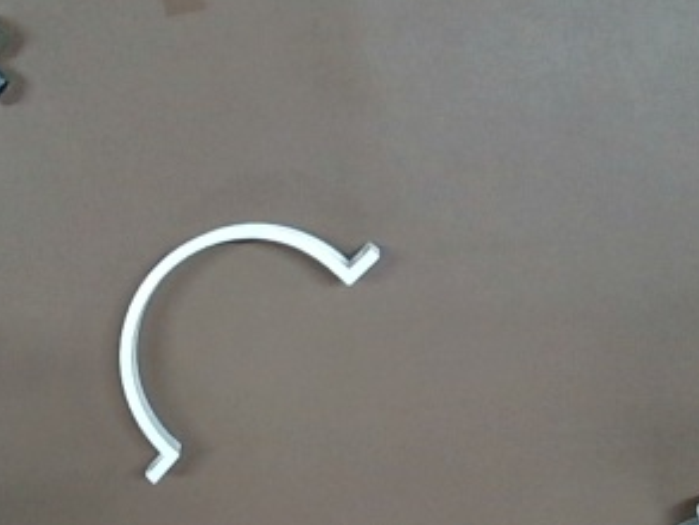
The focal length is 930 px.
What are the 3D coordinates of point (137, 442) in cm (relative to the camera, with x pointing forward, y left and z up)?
(56.9, 13.5, -11.4)

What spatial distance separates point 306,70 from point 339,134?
4.2 centimetres

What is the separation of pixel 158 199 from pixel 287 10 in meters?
0.134

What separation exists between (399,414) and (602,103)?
22.3 cm

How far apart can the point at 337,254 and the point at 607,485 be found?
0.232 m

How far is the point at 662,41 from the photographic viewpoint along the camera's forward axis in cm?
57.7

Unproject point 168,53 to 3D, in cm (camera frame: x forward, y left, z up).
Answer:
(54.9, 10.8, 12.2)

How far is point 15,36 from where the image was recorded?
1.770 feet

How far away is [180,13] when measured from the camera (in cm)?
54.8

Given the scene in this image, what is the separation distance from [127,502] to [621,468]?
1.041ft

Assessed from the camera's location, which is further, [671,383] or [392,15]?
[671,383]

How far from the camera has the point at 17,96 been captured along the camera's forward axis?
1.781 ft

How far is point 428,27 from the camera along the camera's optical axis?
563 mm

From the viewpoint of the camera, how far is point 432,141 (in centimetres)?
56.9

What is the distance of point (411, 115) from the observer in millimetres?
566

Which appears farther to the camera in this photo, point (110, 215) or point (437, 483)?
point (437, 483)

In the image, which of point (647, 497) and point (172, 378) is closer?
point (172, 378)

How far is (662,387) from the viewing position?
1.963 feet

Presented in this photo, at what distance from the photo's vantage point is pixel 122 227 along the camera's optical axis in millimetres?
556

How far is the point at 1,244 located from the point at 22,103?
0.280 ft

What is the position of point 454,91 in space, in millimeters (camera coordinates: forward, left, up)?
(568, -61, 100)
